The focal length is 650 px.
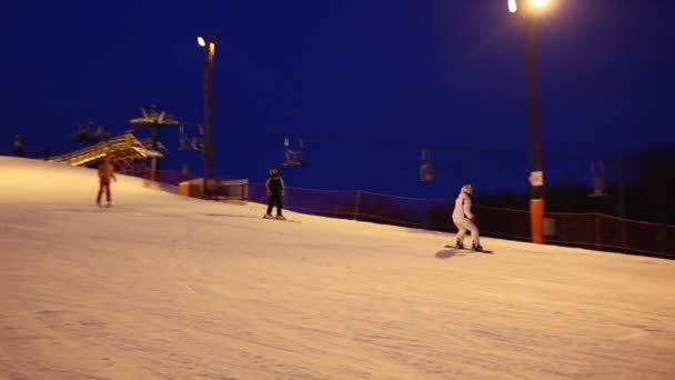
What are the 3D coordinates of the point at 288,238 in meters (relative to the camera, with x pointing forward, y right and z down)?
(16.17, -1.22, 1.19)

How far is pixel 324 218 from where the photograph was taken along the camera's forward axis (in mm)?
25828

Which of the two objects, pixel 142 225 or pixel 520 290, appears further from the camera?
pixel 142 225

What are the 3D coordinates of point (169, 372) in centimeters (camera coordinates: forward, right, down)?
(527, -135, 147)

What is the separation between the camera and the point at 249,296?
28.1 ft

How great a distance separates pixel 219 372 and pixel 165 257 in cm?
650

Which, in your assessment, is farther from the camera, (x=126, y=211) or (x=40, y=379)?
(x=126, y=211)

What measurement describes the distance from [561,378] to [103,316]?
4.59 metres

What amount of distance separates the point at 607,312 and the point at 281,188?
14737 millimetres

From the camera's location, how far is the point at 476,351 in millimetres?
6484

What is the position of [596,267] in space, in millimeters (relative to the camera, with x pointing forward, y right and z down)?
(13914, 5509, 1640)

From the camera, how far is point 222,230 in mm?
17000

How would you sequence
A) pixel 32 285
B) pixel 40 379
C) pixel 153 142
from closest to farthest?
pixel 40 379
pixel 32 285
pixel 153 142

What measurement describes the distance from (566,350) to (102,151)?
167 ft

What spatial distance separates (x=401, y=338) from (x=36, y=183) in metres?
29.0

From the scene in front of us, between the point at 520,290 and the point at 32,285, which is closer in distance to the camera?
the point at 32,285

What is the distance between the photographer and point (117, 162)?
53938 mm

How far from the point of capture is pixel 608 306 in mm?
9289

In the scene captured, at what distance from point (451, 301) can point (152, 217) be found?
1267 cm

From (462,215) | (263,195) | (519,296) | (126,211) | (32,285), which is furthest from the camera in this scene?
(263,195)

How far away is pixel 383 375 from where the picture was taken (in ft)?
18.4

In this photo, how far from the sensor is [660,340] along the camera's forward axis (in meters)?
7.38

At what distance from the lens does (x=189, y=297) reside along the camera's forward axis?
8.20m
